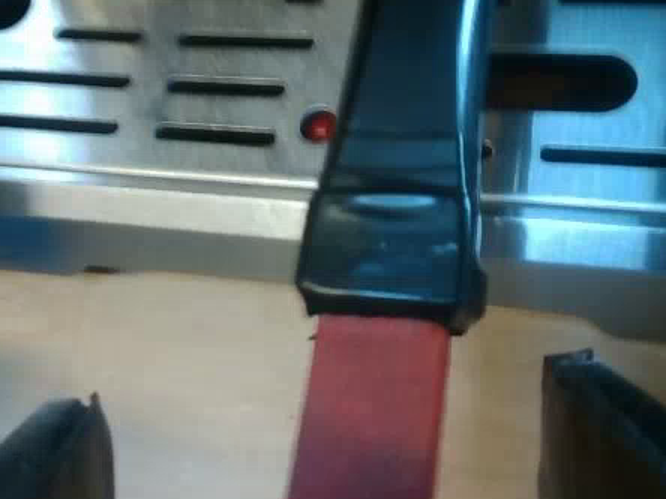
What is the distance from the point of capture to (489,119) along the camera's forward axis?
0.247 metres

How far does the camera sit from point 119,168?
26.5 centimetres

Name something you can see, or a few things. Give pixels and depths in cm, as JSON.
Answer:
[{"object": "machine", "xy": [108, 117], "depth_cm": 27.1}]

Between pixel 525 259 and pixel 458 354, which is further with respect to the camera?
pixel 458 354

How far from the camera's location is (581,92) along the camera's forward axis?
0.249 m

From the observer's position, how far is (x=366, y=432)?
129 millimetres

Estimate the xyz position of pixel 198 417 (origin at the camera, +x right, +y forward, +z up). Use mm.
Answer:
(-43, 294, -54)

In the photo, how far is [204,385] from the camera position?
0.975 ft

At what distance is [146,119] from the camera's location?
268 millimetres

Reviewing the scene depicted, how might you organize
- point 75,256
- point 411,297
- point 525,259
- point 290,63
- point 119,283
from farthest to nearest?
point 119,283
point 75,256
point 290,63
point 525,259
point 411,297

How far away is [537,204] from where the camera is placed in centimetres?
23.6

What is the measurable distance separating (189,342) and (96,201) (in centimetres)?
6.2

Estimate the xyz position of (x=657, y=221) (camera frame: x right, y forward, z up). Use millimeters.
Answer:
(80, 229, 7)

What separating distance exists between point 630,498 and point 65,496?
5.9 cm

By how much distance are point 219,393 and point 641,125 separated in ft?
0.495

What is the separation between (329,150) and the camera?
0.141 meters

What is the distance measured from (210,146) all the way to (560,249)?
10.1cm

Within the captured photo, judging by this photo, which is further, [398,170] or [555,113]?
[555,113]
